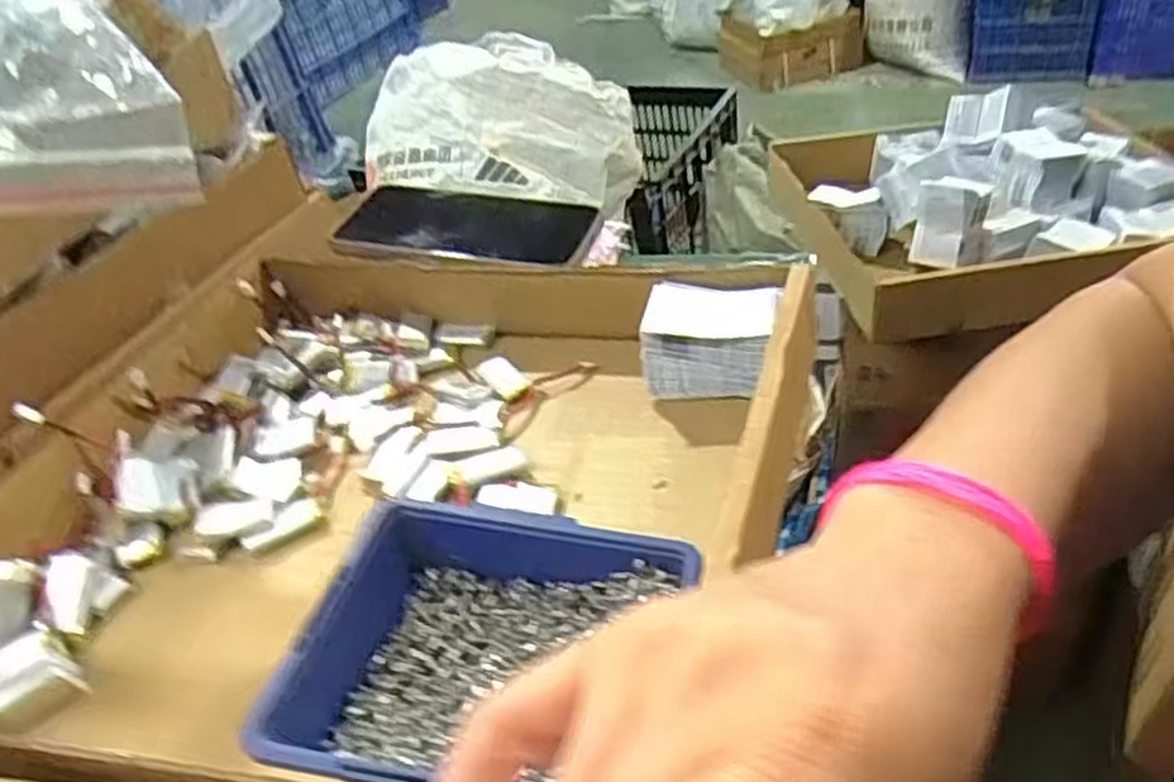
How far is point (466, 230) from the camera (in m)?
0.557
